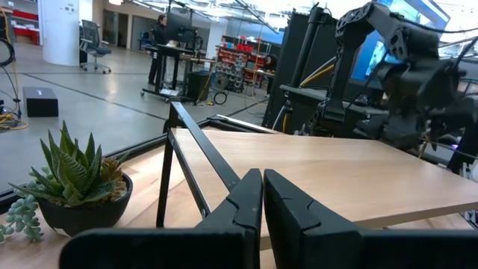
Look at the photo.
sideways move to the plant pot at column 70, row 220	217 mm left
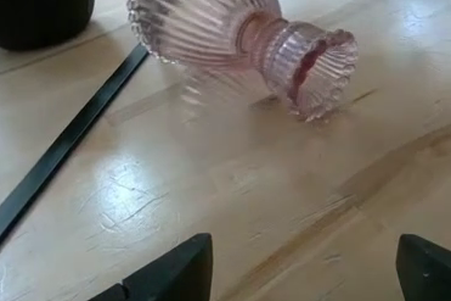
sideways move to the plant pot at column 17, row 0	156 mm left
